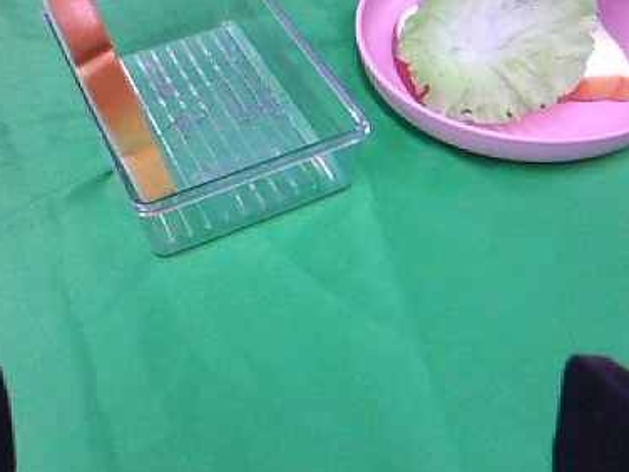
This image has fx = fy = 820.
1. Tell me the distance between the camera and pixel 141,357. Answer in millimetres.
405
2. Depth estimate for pixel 572,200, please. Answer in millimetres.
469
3. How far are pixel 268,181 and pixel 509,255 from each other, in millimetres?
135
4. How long would a straight line from pixel 572,200 to pixel 546,7 be, in millimetres?
113
5. Work out how far pixel 427,119 is from the camera's viewpoint. Answer in millimetres.
482
